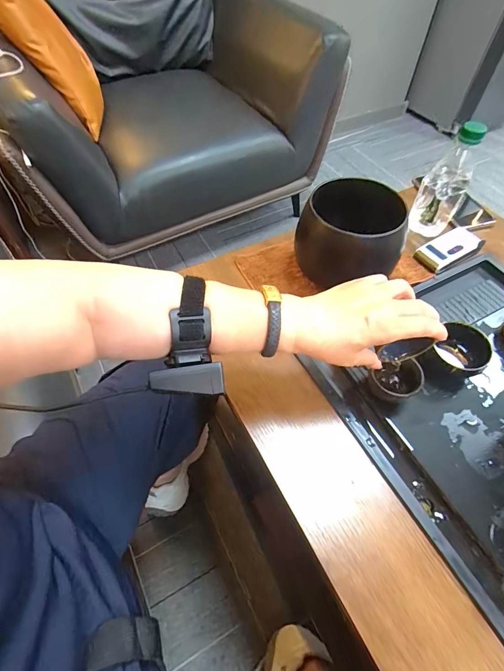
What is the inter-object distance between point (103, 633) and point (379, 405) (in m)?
0.359

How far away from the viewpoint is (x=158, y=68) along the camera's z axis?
132.8 cm

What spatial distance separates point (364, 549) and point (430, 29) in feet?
7.986

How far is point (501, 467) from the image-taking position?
39.7 centimetres

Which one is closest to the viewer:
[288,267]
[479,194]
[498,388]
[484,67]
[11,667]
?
[11,667]

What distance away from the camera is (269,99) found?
4.504ft

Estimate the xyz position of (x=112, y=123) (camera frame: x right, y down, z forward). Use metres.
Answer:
(-0.430, -0.657, 1.082)

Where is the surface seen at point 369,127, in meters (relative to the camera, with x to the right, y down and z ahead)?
(0.654, -1.164, 1.953)

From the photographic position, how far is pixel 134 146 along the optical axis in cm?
105.2

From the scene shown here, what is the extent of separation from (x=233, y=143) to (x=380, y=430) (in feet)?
3.233

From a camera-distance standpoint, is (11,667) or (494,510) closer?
(11,667)

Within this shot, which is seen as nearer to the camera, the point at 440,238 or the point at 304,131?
the point at 440,238

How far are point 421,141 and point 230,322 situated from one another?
6.749 feet

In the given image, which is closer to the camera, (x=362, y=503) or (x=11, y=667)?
(x=11, y=667)

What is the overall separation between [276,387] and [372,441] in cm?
12.7

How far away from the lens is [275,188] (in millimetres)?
1225

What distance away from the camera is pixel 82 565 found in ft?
1.019

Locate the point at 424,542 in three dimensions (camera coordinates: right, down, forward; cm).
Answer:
(17.3, 20.8, 35.0)

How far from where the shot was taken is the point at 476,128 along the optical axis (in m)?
0.485

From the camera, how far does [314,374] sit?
0.444 meters

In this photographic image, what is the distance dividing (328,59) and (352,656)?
144.1cm

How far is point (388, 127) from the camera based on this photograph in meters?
1.946

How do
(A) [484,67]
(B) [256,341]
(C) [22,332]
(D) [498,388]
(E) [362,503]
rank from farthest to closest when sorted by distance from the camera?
(A) [484,67] → (D) [498,388] → (E) [362,503] → (B) [256,341] → (C) [22,332]
